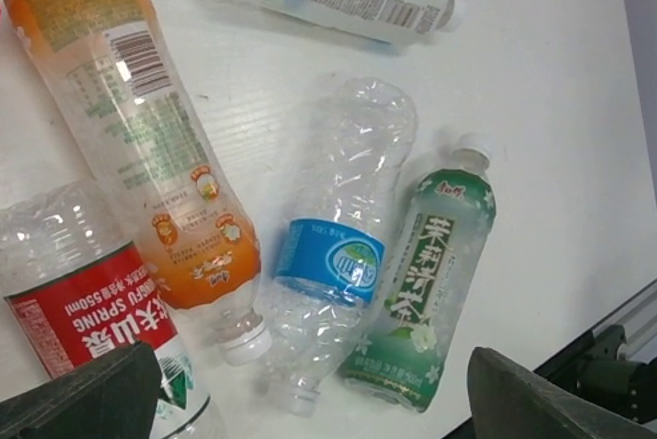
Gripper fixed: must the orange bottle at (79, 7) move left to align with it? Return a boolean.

false

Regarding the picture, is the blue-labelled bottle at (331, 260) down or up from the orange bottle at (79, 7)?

down

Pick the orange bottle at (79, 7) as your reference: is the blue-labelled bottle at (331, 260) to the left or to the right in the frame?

right

